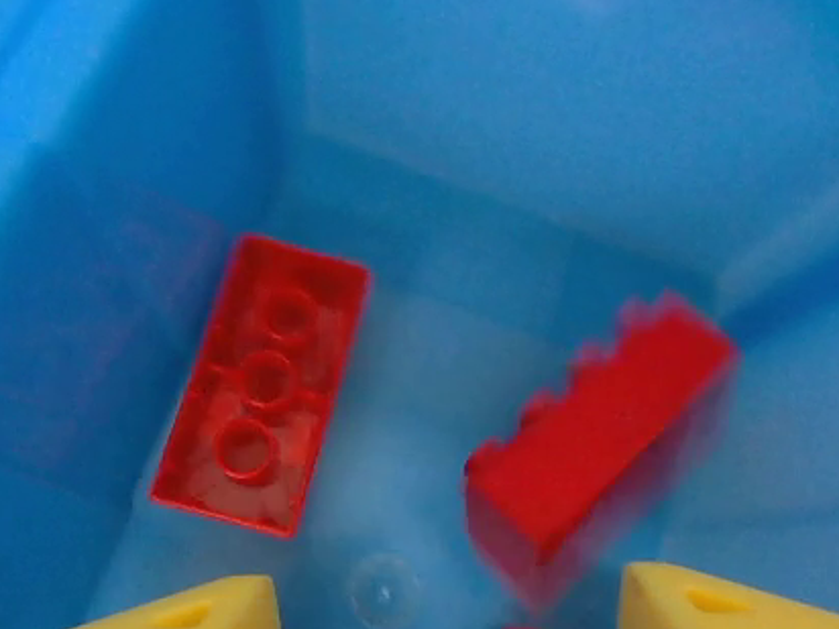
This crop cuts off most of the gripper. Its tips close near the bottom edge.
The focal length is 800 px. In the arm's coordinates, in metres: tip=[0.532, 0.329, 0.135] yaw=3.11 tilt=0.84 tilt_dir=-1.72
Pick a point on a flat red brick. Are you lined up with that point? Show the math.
Flat red brick: at (263, 387)
Going straight down, the gripper lands at: (392, 619)
Gap right in the picture ≈ -0.031 m
Gap up in the picture ≈ 0.049 m
Picture right, in the arm's axes = (cos(yaw), sin(yaw)) = (cos(3.11), sin(3.11)) = (-1.000, 0.032)
Picture up, in the arm's axes = (-sin(yaw), cos(yaw)) = (-0.032, -1.000)
Move = gap right × picture right + gap up × picture up = -0.031 × (-1.000, 0.032) + 0.049 × (-0.032, -1.000) = (0.029, -0.050) m
Goal = tip + move = (0.532, 0.329) + (0.029, -0.050) = (0.561, 0.279) m
Distance to move = √(0.029² + (-0.050)²) = 0.058 m
Lined up (within 0.02 m)? 0.058 ≥ 0.02, so no
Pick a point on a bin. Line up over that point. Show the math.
Bin: at (640, 82)
Going straight down, the gripper lands at: (392, 619)
Gap right in the picture ≈ 0.047 m
Gap up in the picture ≈ 0.103 m
Picture right, in the arm's axes = (cos(yaw), sin(yaw)) = (cos(3.11), sin(3.11)) = (-1.000, 0.032)
Picture up, in the arm's axes = (-sin(yaw), cos(yaw)) = (-0.032, -1.000)
Move = gap right × picture right + gap up × picture up = 0.047 × (-1.000, 0.032) + 0.103 × (-0.032, -1.000) = (-0.050, -0.101) m
Goal = tip + move = (0.532, 0.329) + (-0.050, -0.101) = (0.482, 0.228) m
Distance to move = √((-0.050)² + (-0.101)²) = 0.113 m
Lined up to begin with (within 0.02 m)? 0.113 ≥ 0.02, so no
